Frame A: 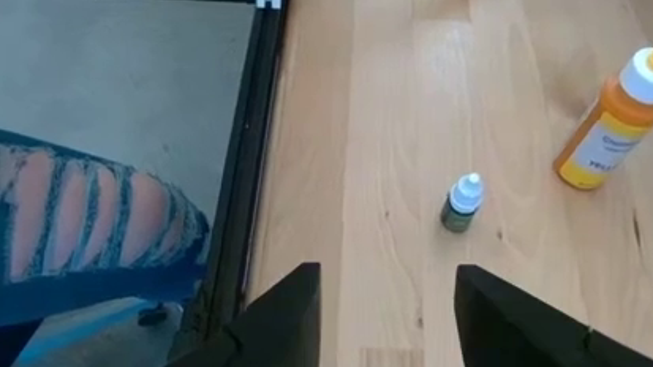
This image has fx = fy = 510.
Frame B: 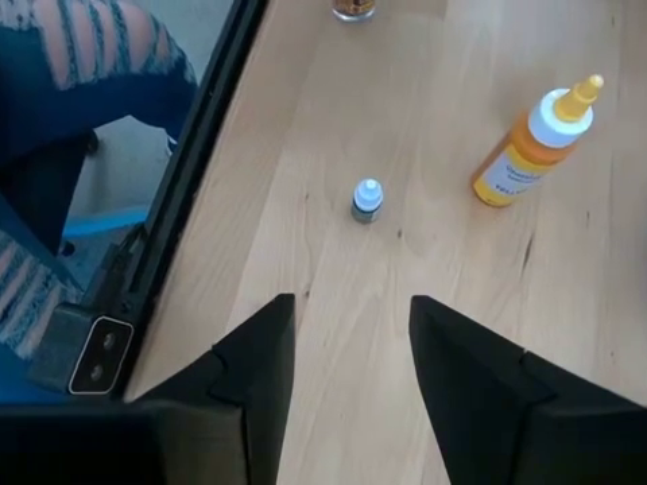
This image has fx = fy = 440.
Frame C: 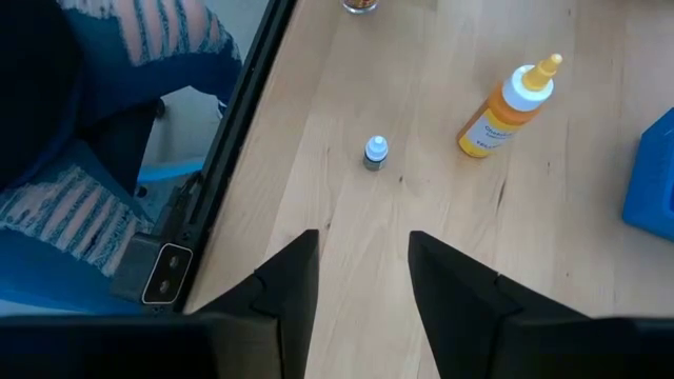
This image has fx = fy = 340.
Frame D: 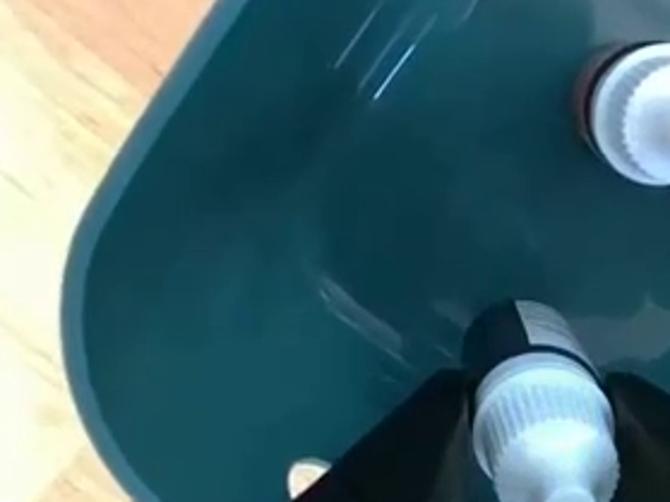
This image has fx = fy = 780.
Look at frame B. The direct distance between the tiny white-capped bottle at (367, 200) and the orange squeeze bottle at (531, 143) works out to 10 cm.
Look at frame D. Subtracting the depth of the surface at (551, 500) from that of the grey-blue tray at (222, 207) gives 3 cm.
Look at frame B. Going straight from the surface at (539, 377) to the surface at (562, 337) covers 25 cm.
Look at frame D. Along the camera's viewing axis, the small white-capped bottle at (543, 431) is 9 cm out.
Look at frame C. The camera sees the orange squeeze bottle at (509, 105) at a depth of 23 cm.
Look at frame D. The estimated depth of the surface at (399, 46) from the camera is 13 cm.
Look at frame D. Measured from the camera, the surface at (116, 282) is 9 cm away.
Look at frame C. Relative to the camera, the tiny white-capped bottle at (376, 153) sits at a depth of 27 cm.
